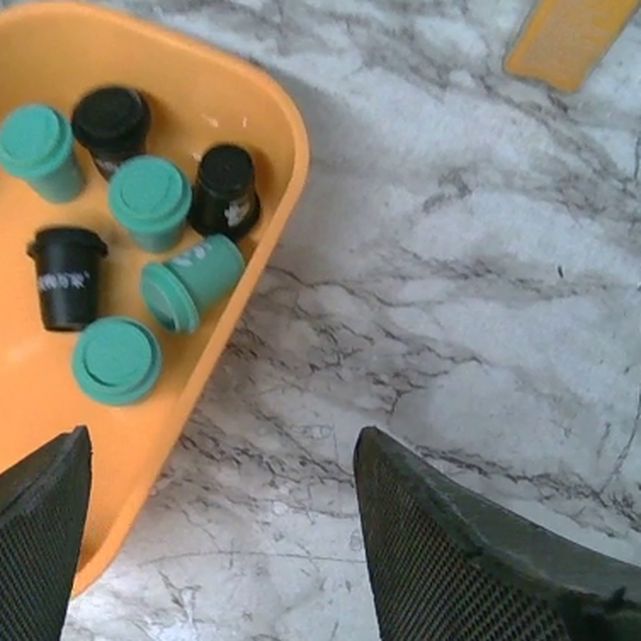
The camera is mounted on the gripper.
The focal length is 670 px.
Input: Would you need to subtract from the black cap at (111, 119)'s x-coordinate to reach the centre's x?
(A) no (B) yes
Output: A
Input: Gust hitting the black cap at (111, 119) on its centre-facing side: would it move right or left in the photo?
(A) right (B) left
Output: B
